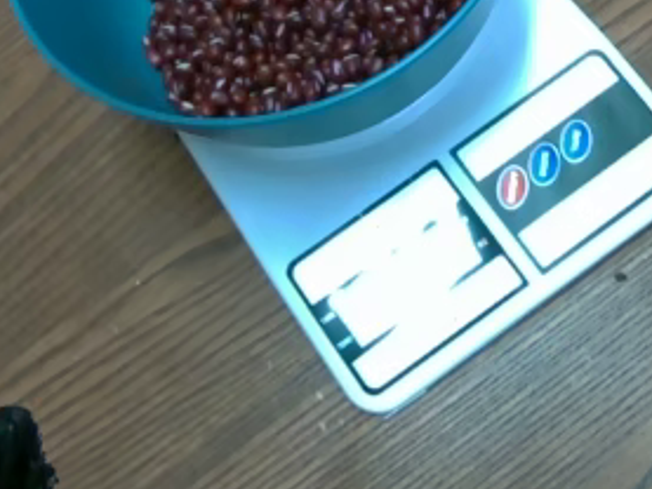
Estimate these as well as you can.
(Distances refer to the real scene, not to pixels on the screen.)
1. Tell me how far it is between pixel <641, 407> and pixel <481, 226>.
approximately 8.3 centimeters
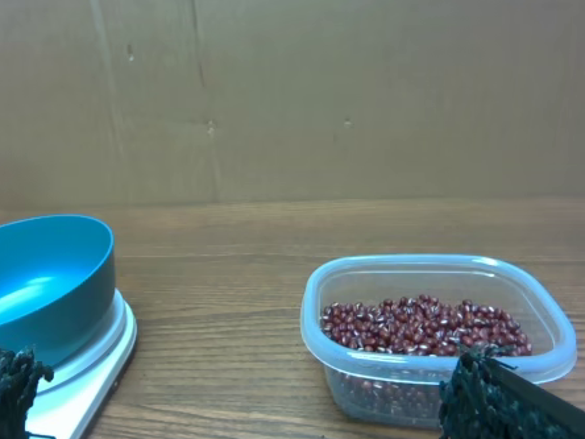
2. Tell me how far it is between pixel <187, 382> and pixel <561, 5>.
approximately 56.0 centimeters
